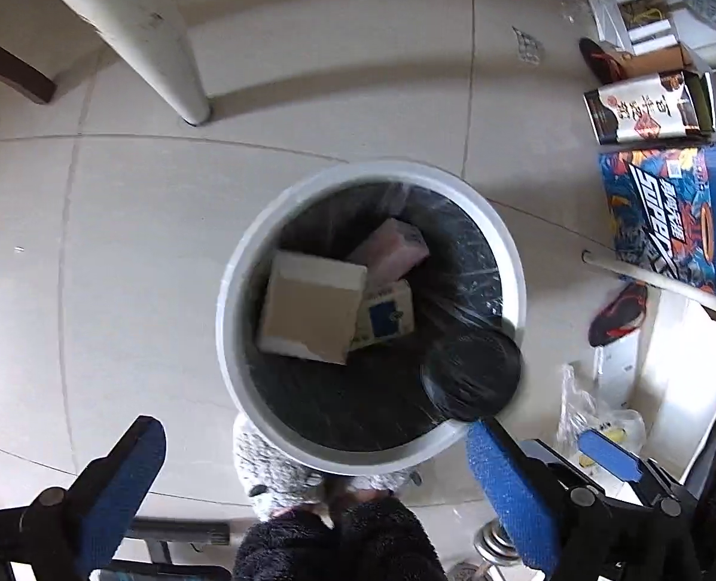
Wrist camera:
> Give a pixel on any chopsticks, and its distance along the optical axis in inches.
I don't see the chopsticks anywhere in the frame.
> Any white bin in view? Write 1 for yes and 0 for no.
1
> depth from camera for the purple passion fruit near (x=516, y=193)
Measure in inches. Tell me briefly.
I can't see the purple passion fruit here.
